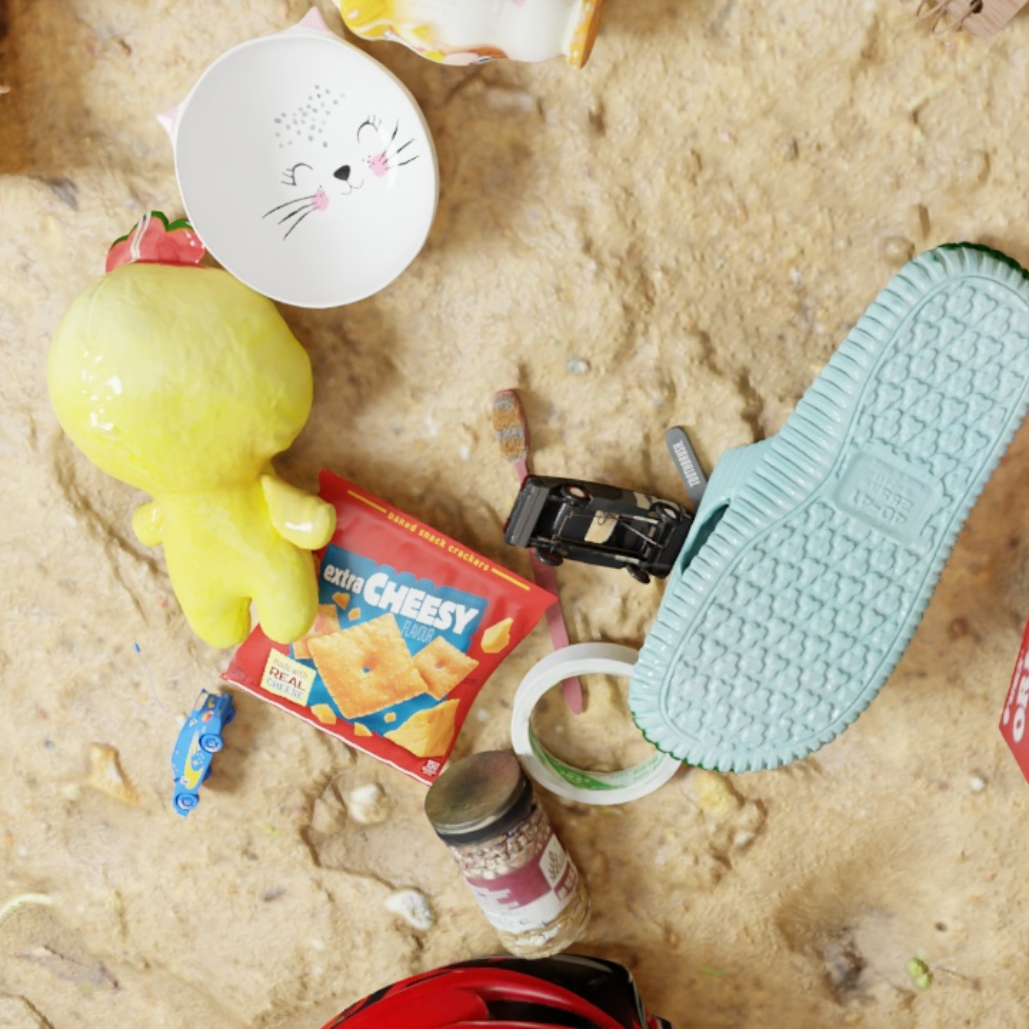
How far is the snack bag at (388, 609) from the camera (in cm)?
67.7
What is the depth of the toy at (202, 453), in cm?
61.8
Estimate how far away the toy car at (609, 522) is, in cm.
63.7
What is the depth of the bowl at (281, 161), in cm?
58.1
